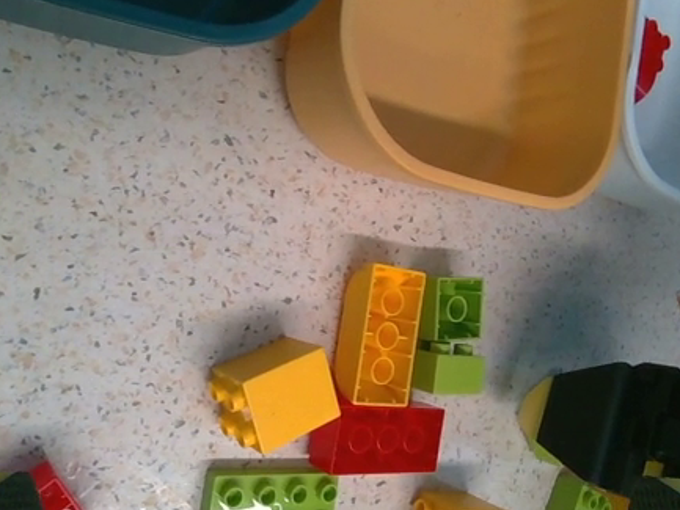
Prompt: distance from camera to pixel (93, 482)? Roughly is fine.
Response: 23 centimetres

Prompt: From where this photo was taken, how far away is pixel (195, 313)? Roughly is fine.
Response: 25 centimetres

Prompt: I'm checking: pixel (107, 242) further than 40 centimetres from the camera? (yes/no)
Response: No

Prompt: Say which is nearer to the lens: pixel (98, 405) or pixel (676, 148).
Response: Pixel (98, 405)

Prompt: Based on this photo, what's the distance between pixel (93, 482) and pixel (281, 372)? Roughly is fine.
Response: 8 centimetres

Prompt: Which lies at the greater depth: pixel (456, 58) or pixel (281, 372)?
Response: Pixel (456, 58)

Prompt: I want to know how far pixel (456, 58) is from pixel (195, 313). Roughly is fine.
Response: 19 centimetres

